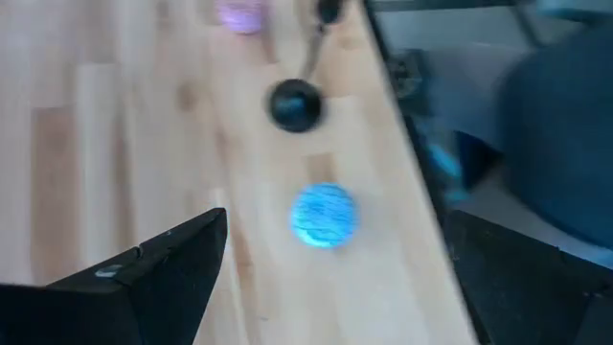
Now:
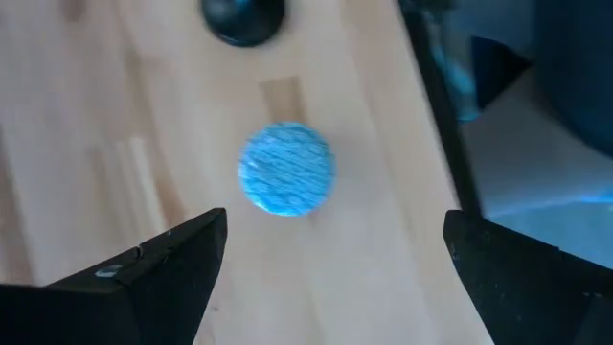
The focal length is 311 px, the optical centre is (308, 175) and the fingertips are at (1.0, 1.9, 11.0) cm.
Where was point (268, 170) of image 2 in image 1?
[314, 213]
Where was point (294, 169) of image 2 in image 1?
[331, 214]
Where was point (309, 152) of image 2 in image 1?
[342, 203]
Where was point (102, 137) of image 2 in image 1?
[197, 185]
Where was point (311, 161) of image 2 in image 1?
[343, 209]
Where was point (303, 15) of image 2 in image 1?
[333, 114]
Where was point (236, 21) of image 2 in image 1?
[291, 115]
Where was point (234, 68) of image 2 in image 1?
[287, 146]
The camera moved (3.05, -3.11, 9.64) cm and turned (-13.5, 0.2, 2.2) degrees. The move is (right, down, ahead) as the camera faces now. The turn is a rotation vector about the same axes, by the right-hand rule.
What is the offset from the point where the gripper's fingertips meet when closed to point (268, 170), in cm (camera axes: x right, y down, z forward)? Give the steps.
Match in image 1: (314, 213)
Lens distortion: small
With the camera's turn undone = (314, 213) rotated by (13.5, -0.2, -2.2) degrees = (313, 139)
Shift in x = 313 - 268 = 45 px
Pixels from centre = 313 - 308 = 5 px
Depth = (focal length · move right - pixels from centre · move ahead) / shift = (311 · 3.05 - 5 · 9.64) / 45 = (948.55 - 48.2) / 45 = 900.35 / 45 = 20.0 cm
Right of the camera = (x - centre x) · depth / focal length = (268 - 308) · 20.0 / 311 = -2.6 cm
Down from the camera = (y - centre y) · depth / focal length = (170 - 175) · 20.0 / 311 = -0.3 cm
Offset = (right, down, depth) - fingertips = (-2.6, -0.3, 20.0) - (1.0, 1.9, 11.0) = (-3.6, -2.2, 9.0) cm
Would closing now pinch that exact spot? no
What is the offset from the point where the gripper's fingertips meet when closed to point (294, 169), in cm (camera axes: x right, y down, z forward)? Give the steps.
Match in image 1: (331, 214)
Lens distortion: small
With the camera's turn undone = (331, 214) rotated by (13.5, -0.2, -2.2) degrees = (330, 140)
Shift in x = 330 - 294 = 36 px
Pixels from centre = 330 - 308 = 22 px
Depth = (focal length · move right - pixels from centre · move ahead) / shift = (311 · 3.05 - 22 · 9.64) / 36 = (948.55 - 212.08) / 36 = 736.47 / 36 = 20.5 cm
Right of the camera = (x - centre x) · depth / focal length = (294 - 308) · 20.5 / 311 = -0.9 cm
Down from the camera = (y - centre y) · depth / focal length = (169 - 175) · 20.5 / 311 = -0.4 cm
Offset = (right, down, depth) - fingertips = (-0.9, -0.4, 20.5) - (1.0, 1.9, 11.0) = (-1.9, -2.3, 9.5) cm
Would closing now pinch that exact spot? no
